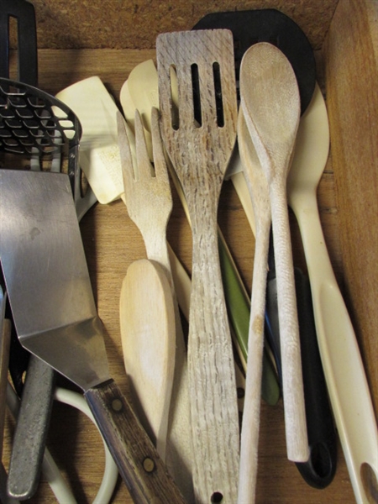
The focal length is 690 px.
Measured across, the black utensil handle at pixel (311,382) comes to 0.026 metres.
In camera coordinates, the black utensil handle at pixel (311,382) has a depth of 0.409 metres.
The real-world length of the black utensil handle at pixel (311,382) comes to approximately 0.129 metres.
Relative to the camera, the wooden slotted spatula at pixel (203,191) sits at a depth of 0.452 metres.
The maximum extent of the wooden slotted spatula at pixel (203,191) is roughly 0.306 metres.
